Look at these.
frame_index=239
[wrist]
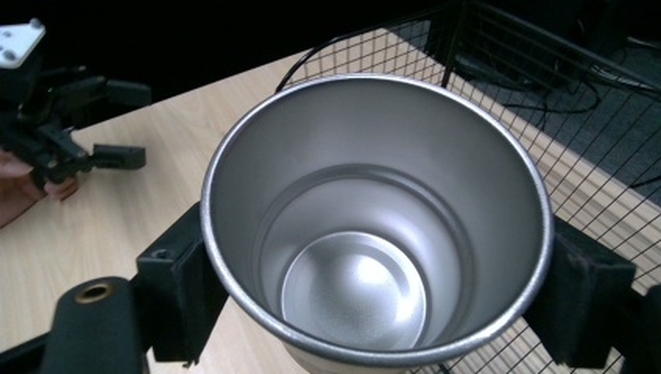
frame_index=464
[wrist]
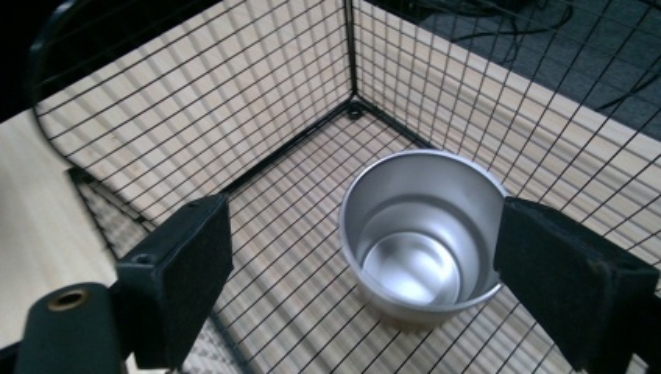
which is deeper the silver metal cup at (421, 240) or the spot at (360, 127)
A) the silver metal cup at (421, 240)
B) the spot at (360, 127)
B
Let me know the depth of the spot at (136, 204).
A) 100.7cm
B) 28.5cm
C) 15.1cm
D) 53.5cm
B
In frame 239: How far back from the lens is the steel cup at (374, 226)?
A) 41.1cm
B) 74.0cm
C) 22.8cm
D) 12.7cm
D
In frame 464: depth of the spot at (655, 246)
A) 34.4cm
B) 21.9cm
B
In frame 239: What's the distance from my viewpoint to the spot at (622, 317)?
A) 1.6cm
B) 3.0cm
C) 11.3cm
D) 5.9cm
D
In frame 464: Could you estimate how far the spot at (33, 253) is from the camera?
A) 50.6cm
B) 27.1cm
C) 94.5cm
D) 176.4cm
B
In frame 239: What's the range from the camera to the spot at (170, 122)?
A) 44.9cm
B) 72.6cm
A
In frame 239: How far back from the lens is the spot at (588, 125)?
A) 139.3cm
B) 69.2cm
A
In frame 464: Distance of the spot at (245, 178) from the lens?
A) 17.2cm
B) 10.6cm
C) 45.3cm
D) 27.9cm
D
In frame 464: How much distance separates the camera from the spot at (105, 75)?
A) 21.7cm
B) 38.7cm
B
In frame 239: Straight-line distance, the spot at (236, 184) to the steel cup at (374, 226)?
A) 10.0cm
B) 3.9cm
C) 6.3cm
C
